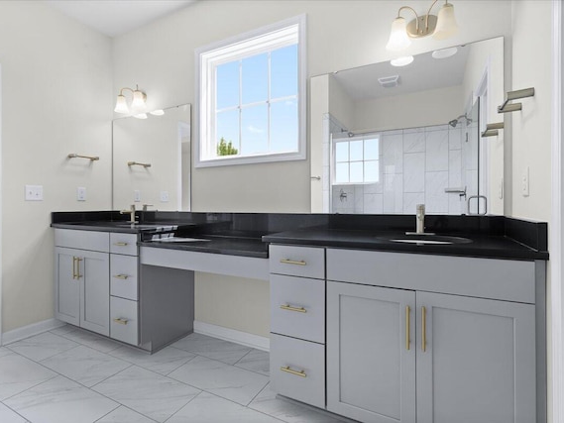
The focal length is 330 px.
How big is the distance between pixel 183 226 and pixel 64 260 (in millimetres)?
1065

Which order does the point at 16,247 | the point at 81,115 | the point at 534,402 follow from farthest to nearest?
the point at 81,115 → the point at 16,247 → the point at 534,402

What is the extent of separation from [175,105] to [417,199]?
2.03 metres

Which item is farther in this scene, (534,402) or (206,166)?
(206,166)

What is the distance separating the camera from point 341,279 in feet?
4.68

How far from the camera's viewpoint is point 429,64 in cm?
184

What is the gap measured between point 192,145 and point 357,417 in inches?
84.4

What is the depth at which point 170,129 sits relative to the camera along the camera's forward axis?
2.76 m

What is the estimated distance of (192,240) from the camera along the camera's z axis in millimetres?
2218

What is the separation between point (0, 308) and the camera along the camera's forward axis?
2351mm

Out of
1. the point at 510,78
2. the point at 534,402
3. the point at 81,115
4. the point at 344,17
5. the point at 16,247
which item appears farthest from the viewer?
the point at 81,115

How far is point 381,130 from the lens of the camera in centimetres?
194

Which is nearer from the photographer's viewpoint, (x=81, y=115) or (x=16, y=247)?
(x=16, y=247)

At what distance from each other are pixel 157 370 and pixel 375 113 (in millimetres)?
2014

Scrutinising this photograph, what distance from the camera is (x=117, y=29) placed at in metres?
2.98

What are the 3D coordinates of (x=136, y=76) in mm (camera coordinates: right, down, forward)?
(-1318, -1218, 2986)

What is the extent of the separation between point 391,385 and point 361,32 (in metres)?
1.90

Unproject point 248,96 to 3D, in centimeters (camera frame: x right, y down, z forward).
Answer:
(-26, -88, 255)

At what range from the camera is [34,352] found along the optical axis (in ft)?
7.31

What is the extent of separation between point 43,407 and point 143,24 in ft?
9.54

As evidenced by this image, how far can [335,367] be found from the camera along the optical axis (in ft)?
4.74

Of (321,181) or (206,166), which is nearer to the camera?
(321,181)

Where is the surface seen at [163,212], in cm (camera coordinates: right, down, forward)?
(-100, 1, 279)
